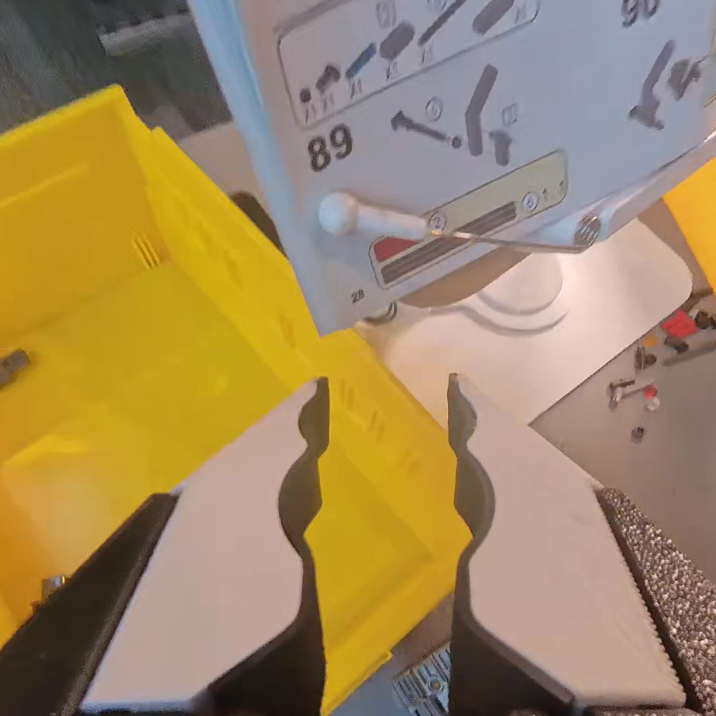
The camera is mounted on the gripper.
What's the distance to pixel (x=88, y=114) from the camera position? (in cm) No need to be exact. Format: JSON

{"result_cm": 30}

Depth estimate for pixel (x=216, y=99), please. (in cm) No need to be exact. Format: JSON

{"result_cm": 153}

Estimate, in the real 3D scene, the distance from pixel (x=612, y=260) to pixel (x=450, y=91). (in cm) No need to be exact. Format: JSON

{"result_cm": 29}

does the camera sit more than 72 centimetres from pixel (x=277, y=371)
Format: JSON

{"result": false}

